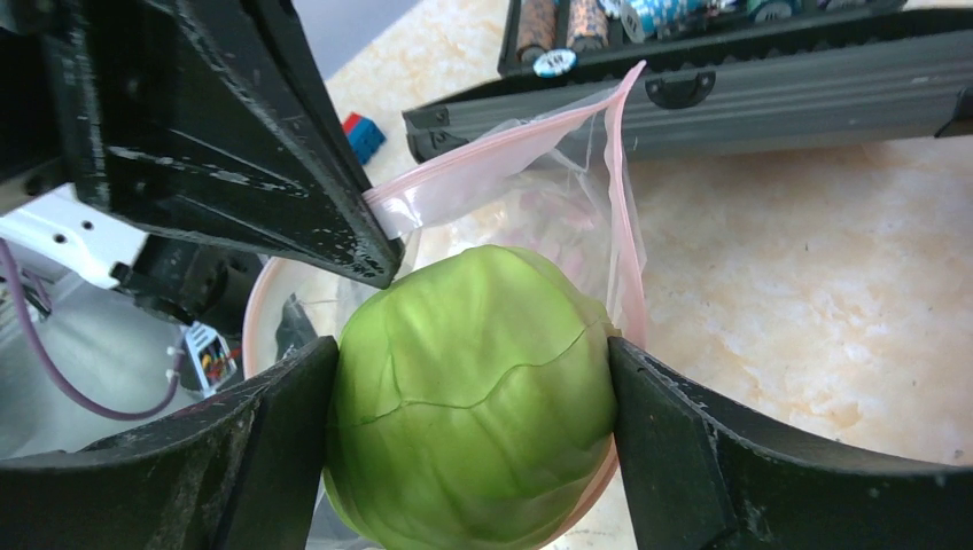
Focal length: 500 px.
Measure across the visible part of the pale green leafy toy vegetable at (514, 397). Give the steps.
Actual span ≈ 7.3 cm
Endpoints: (333, 397), (613, 397)
Span in the image = 613 - 333 = 280 px
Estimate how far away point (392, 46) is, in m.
0.657
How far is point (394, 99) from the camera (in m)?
0.611
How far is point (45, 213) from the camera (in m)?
0.354
